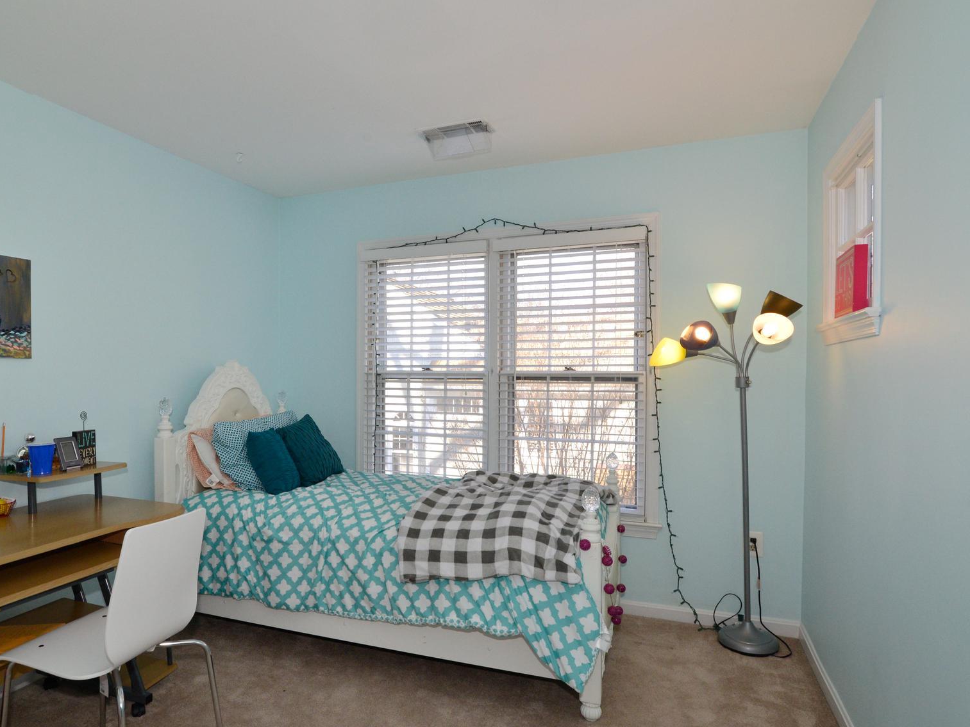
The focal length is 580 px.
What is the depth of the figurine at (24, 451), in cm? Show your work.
Edge pixels: (29, 432), (21, 473)
Actual size ≈ 16.4 cm
Apparent size = sqrt((29 - 21)^2 + (473 - 432)^2) = 42 px
Distance from the camera = focal length * actual size / apparent size = 580 * 16.4 / 42 = 226.5 cm
